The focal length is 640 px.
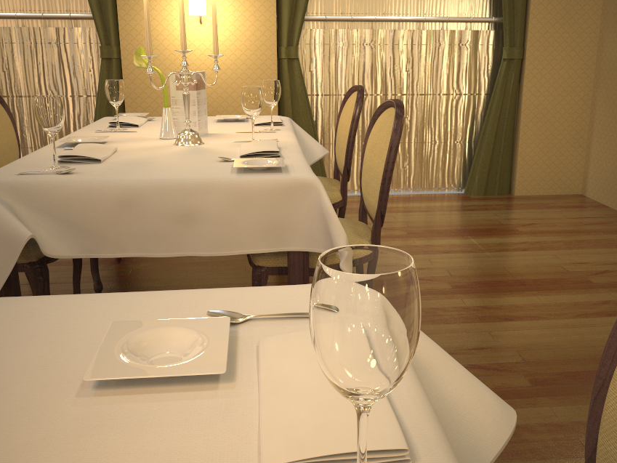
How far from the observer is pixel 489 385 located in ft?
7.32

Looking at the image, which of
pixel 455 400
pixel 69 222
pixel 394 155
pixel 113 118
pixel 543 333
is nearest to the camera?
pixel 455 400

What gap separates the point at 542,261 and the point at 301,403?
122 inches

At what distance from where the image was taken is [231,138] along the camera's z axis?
2751 millimetres

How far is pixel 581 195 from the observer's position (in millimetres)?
5045

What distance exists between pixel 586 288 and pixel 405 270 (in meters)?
2.94

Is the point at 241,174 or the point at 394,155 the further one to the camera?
the point at 394,155

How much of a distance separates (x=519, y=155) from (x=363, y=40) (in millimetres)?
1490

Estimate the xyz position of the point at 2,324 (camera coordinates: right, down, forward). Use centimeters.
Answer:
(-44, 13, 93)

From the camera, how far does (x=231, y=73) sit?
4.60 meters

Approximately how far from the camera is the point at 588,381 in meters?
2.25

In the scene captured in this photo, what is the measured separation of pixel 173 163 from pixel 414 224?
2.38 metres

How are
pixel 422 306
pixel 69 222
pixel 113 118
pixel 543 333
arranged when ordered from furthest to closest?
pixel 113 118
pixel 422 306
pixel 543 333
pixel 69 222

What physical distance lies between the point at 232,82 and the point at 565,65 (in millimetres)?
2490

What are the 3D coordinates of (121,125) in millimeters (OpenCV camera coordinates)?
(-899, -511, 3129)

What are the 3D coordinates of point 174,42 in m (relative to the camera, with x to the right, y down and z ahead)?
(-0.94, -1.32, 4.51)

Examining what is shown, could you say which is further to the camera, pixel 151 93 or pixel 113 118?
pixel 151 93

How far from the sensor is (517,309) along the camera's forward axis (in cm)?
287

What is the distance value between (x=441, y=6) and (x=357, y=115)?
7.64 ft

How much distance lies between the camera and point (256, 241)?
2.02 m

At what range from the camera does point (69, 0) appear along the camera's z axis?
4.60 meters

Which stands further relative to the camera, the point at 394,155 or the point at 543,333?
the point at 543,333

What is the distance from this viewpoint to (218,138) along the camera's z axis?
2.75 m
